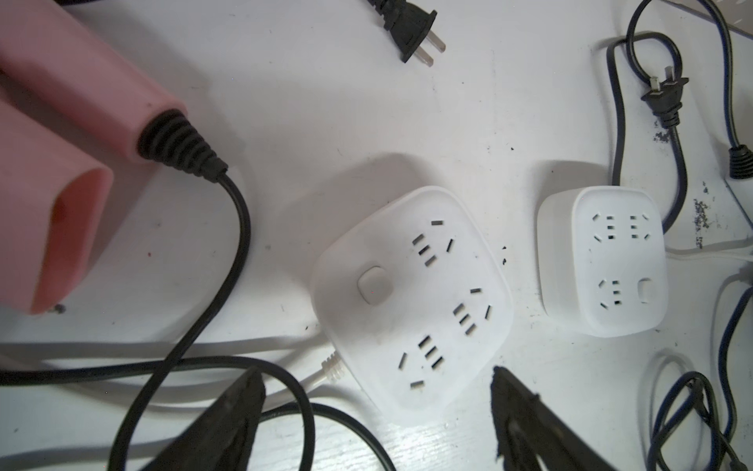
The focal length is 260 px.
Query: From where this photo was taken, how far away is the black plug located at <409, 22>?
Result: about 159 millimetres
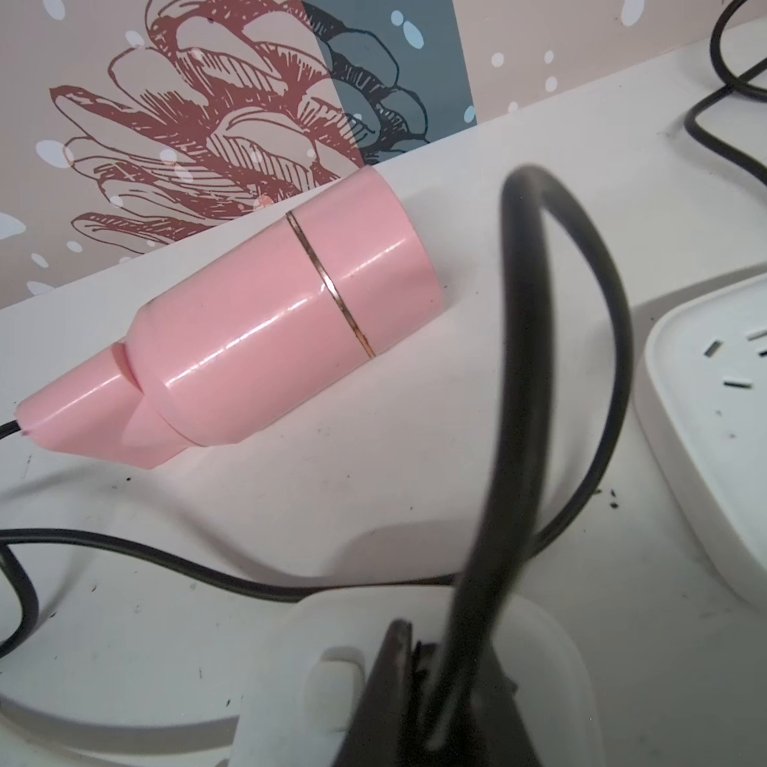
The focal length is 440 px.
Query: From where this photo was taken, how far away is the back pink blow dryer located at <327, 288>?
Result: about 166 millimetres
